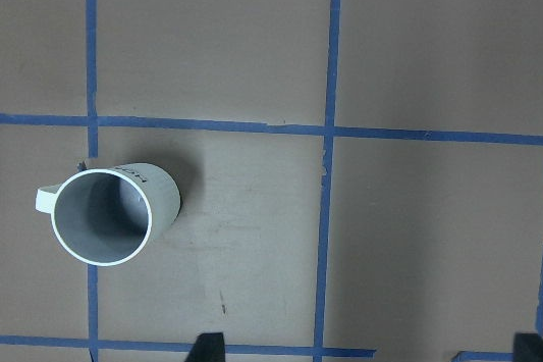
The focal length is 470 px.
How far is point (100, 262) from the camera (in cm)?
40.2
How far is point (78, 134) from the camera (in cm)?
48.2
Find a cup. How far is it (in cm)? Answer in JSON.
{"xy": [107, 211], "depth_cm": 48.2}
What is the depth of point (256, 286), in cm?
50.4
